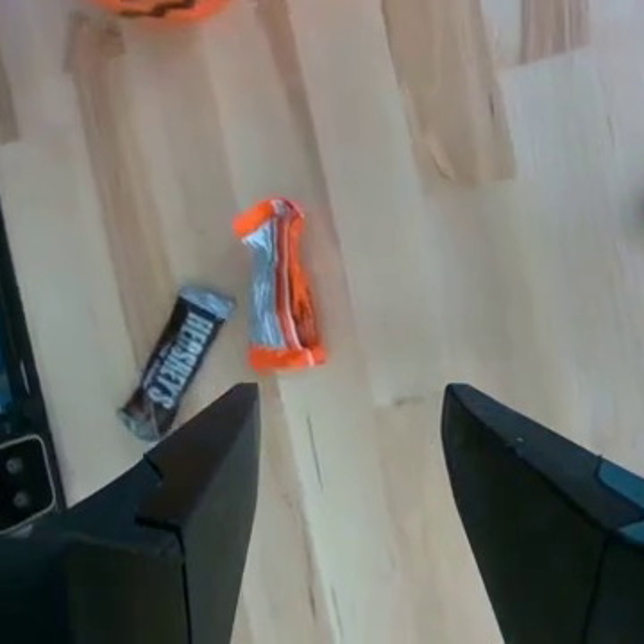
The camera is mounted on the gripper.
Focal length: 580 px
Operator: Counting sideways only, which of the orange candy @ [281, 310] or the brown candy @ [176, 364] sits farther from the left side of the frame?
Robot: the orange candy
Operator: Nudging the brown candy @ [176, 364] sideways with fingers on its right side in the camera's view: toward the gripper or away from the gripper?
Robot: away from the gripper
